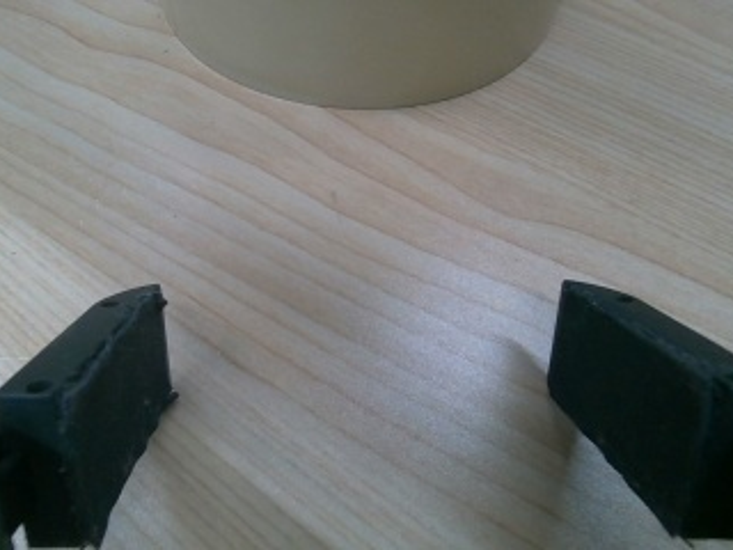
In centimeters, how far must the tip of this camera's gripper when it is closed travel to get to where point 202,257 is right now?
3.7

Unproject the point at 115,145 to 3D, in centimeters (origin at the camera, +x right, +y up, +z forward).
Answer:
(-6.7, 3.5, 12.7)

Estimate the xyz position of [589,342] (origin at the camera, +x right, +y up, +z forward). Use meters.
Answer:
(0.035, -0.011, 0.082)

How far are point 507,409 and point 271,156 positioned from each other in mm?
83

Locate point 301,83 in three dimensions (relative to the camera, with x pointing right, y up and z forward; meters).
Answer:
(-0.018, 0.052, 0.134)

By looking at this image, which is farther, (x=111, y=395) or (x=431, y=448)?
(x=431, y=448)

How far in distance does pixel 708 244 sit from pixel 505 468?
0.077 m

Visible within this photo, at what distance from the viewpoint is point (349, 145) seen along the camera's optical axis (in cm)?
13.3

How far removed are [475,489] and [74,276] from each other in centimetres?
9.6

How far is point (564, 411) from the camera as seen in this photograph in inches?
3.91

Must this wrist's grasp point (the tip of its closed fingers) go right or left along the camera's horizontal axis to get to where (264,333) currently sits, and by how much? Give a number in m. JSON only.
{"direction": "left", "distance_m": 0.020}

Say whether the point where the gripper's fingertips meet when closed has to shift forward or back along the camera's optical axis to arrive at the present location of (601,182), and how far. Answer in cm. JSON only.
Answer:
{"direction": "forward", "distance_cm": 2.1}

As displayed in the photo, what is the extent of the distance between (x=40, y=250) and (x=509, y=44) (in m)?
0.134

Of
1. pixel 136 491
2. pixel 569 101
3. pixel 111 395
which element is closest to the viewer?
pixel 111 395

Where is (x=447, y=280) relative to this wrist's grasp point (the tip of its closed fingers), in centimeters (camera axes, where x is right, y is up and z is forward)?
(2.1, 0.5, 0.3)

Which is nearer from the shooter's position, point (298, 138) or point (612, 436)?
point (612, 436)

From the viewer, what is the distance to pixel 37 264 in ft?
0.355

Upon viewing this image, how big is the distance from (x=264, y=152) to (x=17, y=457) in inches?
3.75

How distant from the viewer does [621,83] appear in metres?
0.153

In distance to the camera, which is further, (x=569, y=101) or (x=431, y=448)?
(x=569, y=101)

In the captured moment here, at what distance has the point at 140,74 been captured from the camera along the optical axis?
5.53 inches

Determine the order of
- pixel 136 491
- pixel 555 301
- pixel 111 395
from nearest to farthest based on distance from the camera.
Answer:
pixel 111 395, pixel 136 491, pixel 555 301

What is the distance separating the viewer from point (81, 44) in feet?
0.475

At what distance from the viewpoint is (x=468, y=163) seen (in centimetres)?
13.3

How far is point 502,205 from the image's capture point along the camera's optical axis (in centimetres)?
12.7

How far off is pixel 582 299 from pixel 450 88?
0.080 metres

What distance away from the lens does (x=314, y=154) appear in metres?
0.131
